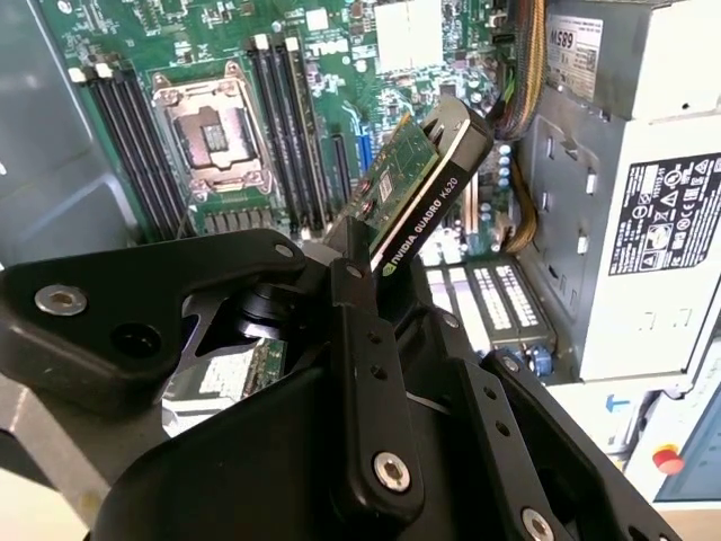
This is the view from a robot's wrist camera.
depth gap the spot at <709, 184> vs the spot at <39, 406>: 15.5 cm
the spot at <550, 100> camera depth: 28.4 cm
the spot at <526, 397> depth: 10.3 cm
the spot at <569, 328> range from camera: 29.8 cm
